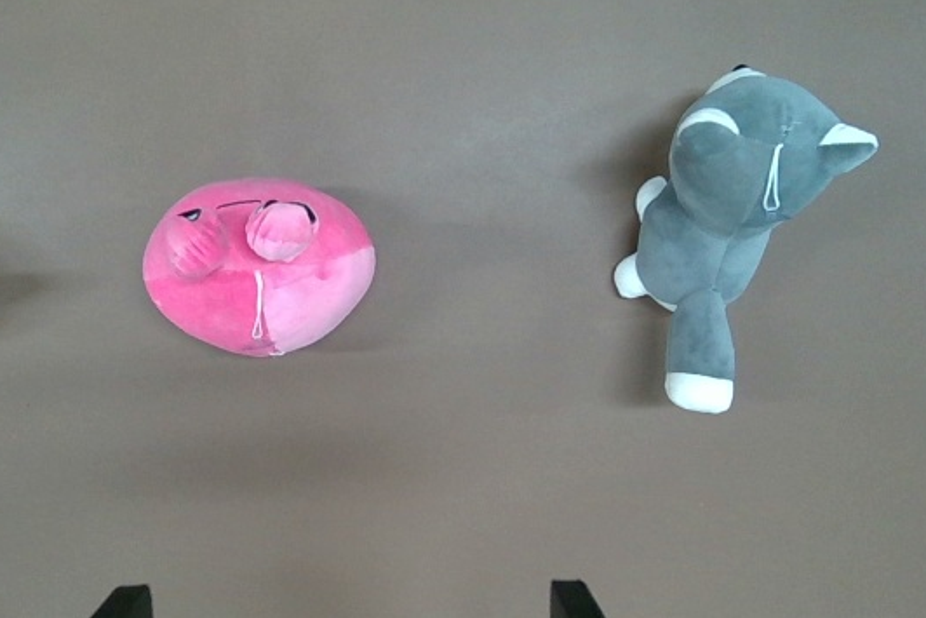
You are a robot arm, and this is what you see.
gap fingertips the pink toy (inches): 14
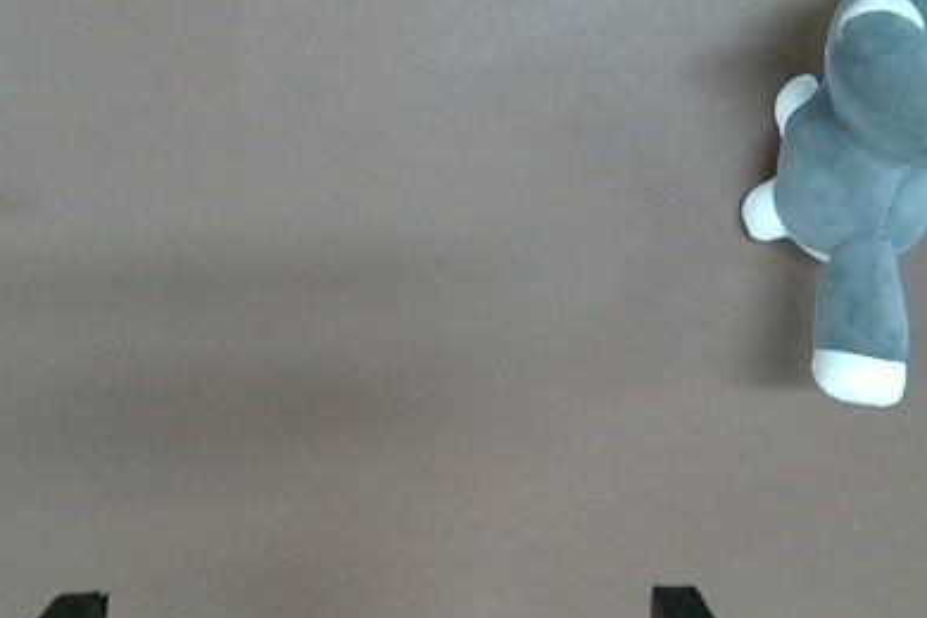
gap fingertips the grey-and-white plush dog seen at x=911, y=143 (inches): 18
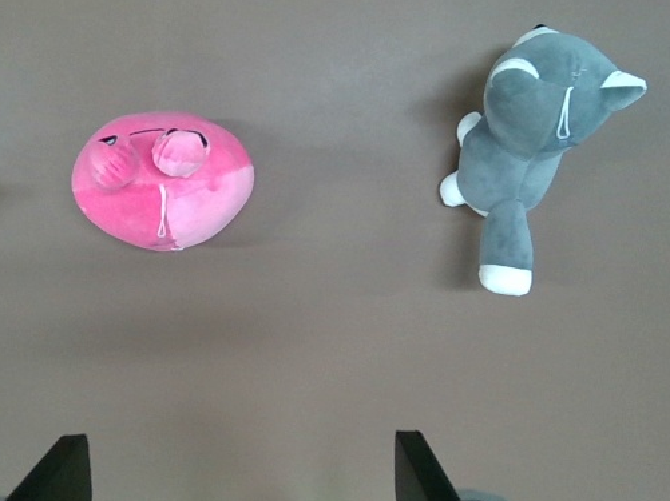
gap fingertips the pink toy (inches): 14
